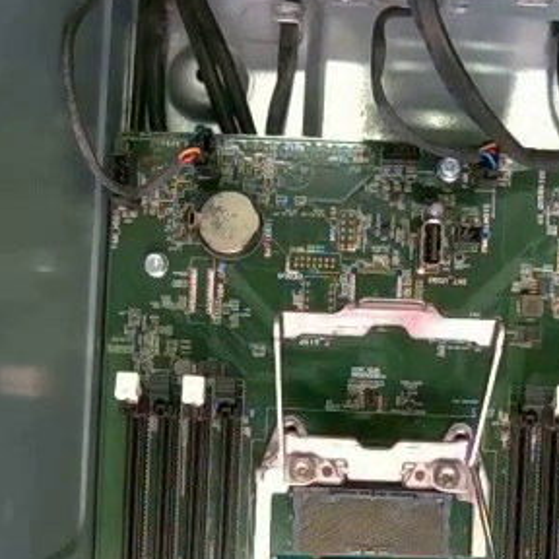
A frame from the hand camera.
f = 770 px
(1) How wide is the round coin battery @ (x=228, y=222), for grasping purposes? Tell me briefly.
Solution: roughly 0.8 inches
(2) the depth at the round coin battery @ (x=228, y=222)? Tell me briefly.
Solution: Roughly 9.8 inches from the viewpoint.
